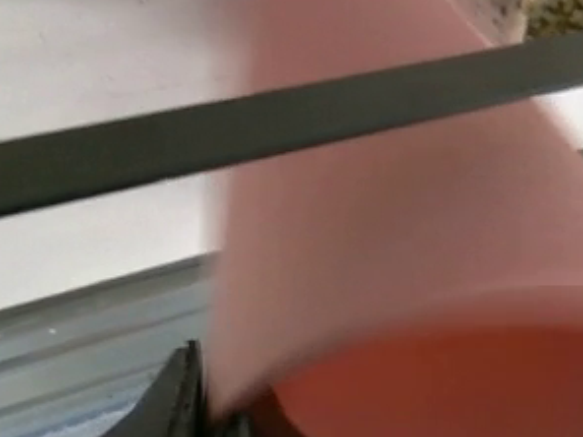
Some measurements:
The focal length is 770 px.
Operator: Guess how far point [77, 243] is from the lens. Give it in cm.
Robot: 25.1 centimeters.
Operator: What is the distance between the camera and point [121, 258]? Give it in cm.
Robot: 26.7 centimeters.
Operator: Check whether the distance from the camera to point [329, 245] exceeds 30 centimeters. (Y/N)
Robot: N.
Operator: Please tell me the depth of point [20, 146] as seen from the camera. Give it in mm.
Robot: 80 millimeters.
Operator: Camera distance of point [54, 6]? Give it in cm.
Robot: 19.2 centimeters.
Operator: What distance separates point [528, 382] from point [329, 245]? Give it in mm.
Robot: 58 millimeters.
